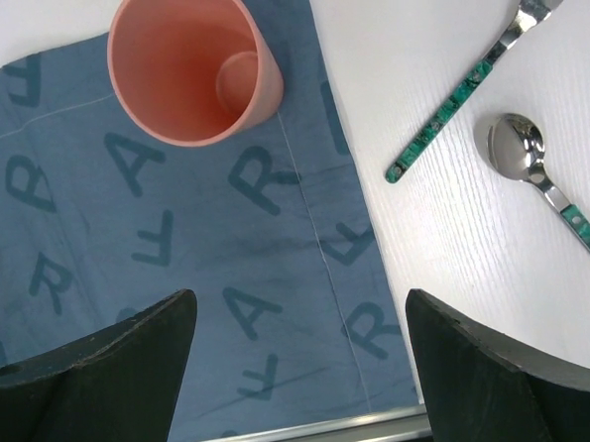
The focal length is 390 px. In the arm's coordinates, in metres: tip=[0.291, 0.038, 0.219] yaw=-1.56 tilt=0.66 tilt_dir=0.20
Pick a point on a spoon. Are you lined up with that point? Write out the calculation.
Spoon: at (515, 141)
Where the gripper would land if it went straight down: (335, 212)
Gap right in the picture ≈ 0.136 m
Gap up in the picture ≈ 0.063 m
Picture right, in the arm's axes = (cos(yaw), sin(yaw)) = (cos(-1.56), sin(-1.56)) = (0.011, -1.000)
Picture up, in the arm's axes = (-sin(yaw), cos(yaw)) = (1.000, 0.011)
Move = gap right * picture right + gap up * picture up = 0.136 * (0.011, -1.000) + 0.063 * (1.000, 0.011) = (0.064, -0.135) m
Goal = tip + move = (0.291, 0.038) + (0.064, -0.135) = (0.355, -0.097) m
Distance to move = sqrt(0.064^2 + (-0.135)^2) = 0.149 m
Lined up (within 0.02 m)? 0.149 >= 0.02, so no
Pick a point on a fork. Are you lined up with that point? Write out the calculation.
Fork: at (529, 20)
Where the gripper would land if it went straight down: (335, 212)
Gap right in the picture ≈ 0.139 m
Gap up in the picture ≈ 0.150 m
Picture right, in the arm's axes = (cos(yaw), sin(yaw)) = (cos(-1.56), sin(-1.56)) = (0.011, -1.000)
Picture up, in the arm's axes = (-sin(yaw), cos(yaw)) = (1.000, 0.011)
Move = gap right * picture right + gap up * picture up = 0.139 * (0.011, -1.000) + 0.150 * (1.000, 0.011) = (0.152, -0.137) m
Goal = tip + move = (0.291, 0.038) + (0.152, -0.137) = (0.443, -0.099) m
Distance to move = sqrt(0.152^2 + (-0.137)^2) = 0.205 m
Lined up (within 0.02 m)? 0.205 >= 0.02, so no
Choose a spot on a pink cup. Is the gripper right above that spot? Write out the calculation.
Pink cup: at (195, 74)
Where the gripper would land if it went straight down: (335, 212)
Gap right in the picture ≈ -0.104 m
Gap up in the picture ≈ 0.107 m
Picture right, in the arm's axes = (cos(yaw), sin(yaw)) = (cos(-1.56), sin(-1.56)) = (0.011, -1.000)
Picture up, in the arm's axes = (-sin(yaw), cos(yaw)) = (1.000, 0.011)
Move = gap right * picture right + gap up * picture up = -0.104 * (0.011, -1.000) + 0.107 * (1.000, 0.011) = (0.106, 0.105) m
Goal = tip + move = (0.291, 0.038) + (0.106, 0.105) = (0.397, 0.143) m
Distance to move = sqrt(0.106^2 + 0.105^2) = 0.149 m
Lined up (within 0.02 m)? 0.149 >= 0.02, so no
